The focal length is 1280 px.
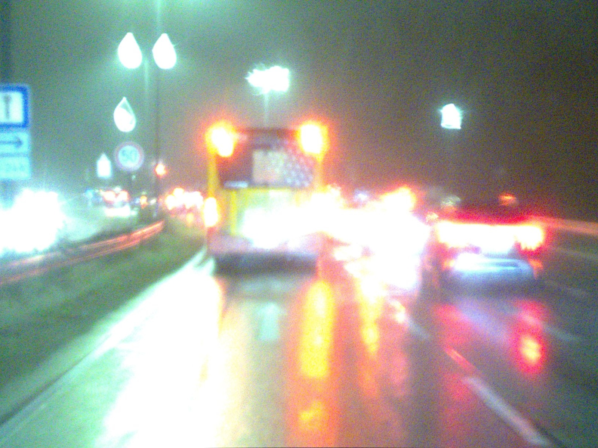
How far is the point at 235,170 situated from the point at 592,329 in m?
12.3

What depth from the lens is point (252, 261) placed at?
88.8 feet

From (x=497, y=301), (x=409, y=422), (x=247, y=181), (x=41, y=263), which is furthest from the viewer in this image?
(x=247, y=181)

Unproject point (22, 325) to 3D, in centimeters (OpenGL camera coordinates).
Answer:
(-314, -114, -1458)

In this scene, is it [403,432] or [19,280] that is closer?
[403,432]

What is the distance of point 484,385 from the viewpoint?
35.8 feet

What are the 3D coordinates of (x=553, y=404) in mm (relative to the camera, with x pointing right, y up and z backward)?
(1980, -1401, -9960)

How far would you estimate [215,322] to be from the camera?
27.1 m

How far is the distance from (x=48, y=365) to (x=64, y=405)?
7.35 ft

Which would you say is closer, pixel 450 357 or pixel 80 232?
pixel 450 357

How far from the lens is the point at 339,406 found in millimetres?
9687

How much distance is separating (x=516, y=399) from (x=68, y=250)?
35.9 feet

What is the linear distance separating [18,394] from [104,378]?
3.51 ft

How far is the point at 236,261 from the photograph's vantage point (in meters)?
27.0

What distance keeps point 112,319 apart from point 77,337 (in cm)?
262

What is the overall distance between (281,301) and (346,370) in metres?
15.1

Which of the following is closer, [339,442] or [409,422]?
[339,442]

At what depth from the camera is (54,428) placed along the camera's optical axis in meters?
8.67

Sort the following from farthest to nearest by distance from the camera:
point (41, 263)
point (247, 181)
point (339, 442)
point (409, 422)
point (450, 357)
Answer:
point (247, 181)
point (41, 263)
point (450, 357)
point (409, 422)
point (339, 442)

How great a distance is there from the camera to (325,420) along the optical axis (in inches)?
354

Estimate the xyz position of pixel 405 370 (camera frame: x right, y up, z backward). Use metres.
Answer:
(1.00, -1.37, -12.03)

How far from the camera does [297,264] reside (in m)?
27.2

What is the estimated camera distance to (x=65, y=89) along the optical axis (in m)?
17.5
